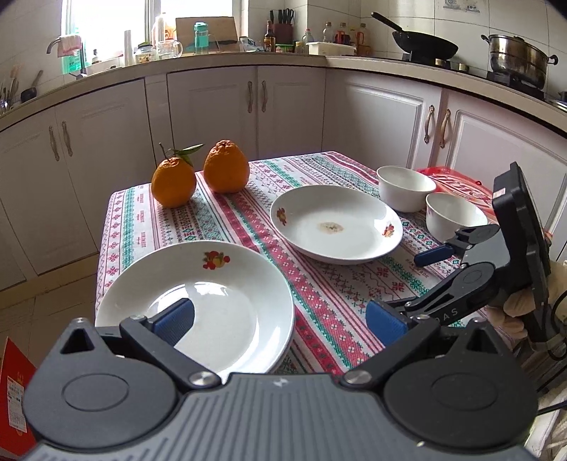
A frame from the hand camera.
Q1. From where this photo was taken, how far away is the single matching plate at <337, 227> in cm? Answer in JSON.
A1. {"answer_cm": 37.5}

Q2. Please report the distance between the lens and point <320, 39>. Report lengths in cm. Answer in JSON.
A2. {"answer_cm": 117.5}

Q3. Quick one: depth of point <86, 89> in cm? Answer in JSON.
A3. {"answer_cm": 62.6}

Q4. What's the length of the vector from the single matching plate at <337, 227> to the red packet at <457, 181> in cm? Answer in JSON.
A4. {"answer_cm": 47.9}

Q5. Please compute the straight-line distance between point <299, 235> and point <346, 18>. Report lengths in cm. Answer in JSON.
A5. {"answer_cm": 159.7}

Q6. Please report the distance between the lens and the red packet at <457, 181>. Report lengths in cm. Answer in JSON.
A6. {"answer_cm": 59.3}

